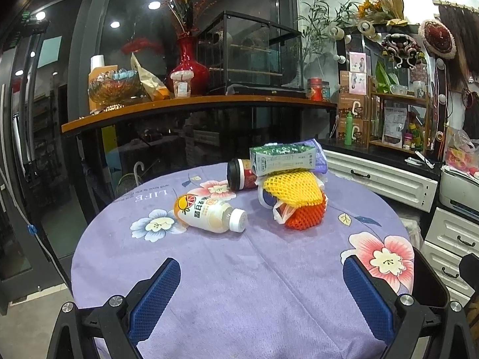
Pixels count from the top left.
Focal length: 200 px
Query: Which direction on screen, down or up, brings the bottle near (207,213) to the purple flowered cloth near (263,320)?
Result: down
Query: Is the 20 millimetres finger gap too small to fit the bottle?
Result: yes
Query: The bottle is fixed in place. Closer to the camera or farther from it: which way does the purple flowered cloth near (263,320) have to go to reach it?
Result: farther
